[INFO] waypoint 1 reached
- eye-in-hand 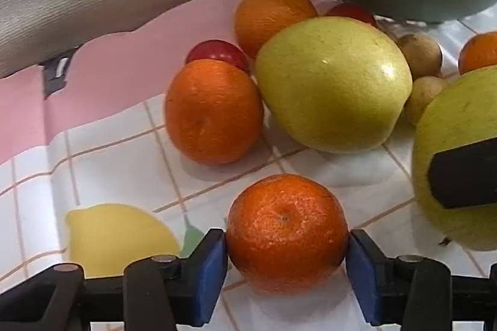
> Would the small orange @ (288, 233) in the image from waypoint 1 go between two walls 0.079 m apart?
yes
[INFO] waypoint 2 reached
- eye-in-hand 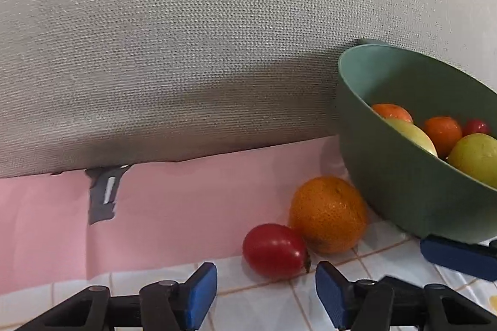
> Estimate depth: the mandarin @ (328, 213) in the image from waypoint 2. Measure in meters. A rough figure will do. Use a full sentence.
Relative to the camera, the mandarin @ (328, 213) in the image from waypoint 2 sits at a depth of 0.17 m.
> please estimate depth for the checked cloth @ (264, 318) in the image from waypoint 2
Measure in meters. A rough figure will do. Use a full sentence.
The checked cloth @ (264, 318) in the image from waypoint 2 lies at roughly 0.16 m from the camera.
